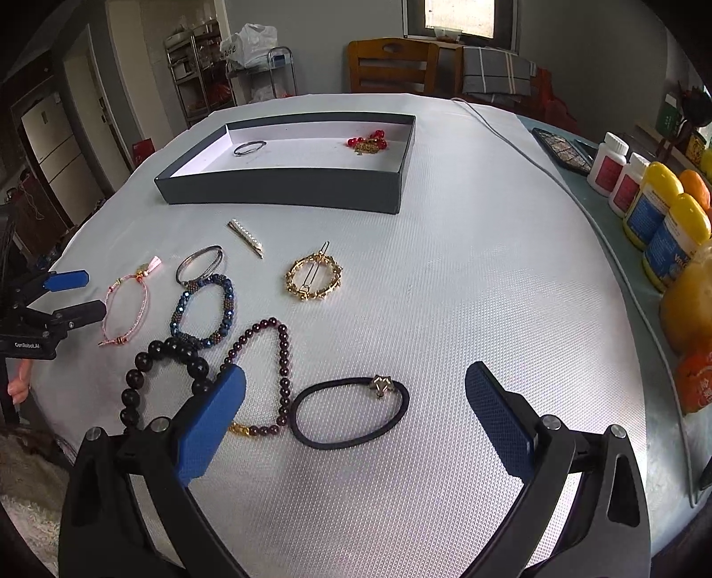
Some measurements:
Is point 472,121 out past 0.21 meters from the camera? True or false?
True.
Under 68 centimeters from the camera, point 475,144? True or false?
True.
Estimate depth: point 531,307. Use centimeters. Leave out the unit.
17
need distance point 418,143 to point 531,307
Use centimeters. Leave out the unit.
27
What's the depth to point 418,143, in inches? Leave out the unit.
13
